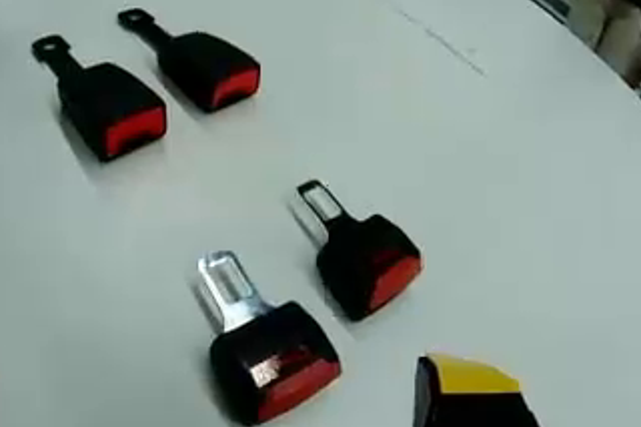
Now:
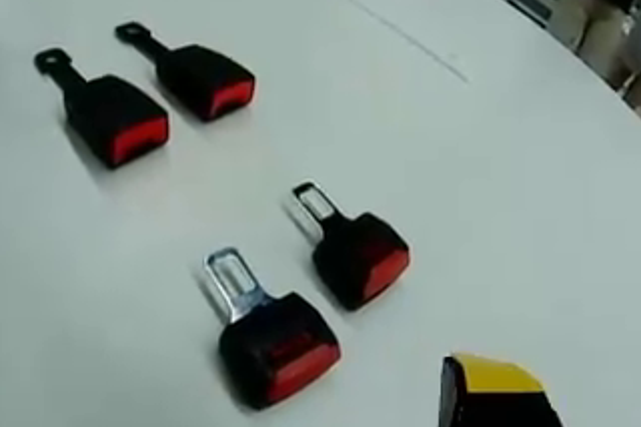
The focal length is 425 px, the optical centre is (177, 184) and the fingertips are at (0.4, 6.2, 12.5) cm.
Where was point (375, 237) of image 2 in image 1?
[384, 241]
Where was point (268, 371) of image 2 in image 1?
[261, 386]
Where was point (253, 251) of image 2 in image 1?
[251, 254]
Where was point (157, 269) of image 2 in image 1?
[151, 270]
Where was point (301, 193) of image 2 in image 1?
[306, 191]
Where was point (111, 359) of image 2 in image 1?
[98, 367]
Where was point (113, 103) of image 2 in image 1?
[109, 92]
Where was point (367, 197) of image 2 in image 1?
[374, 196]
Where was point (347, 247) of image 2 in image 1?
[354, 251]
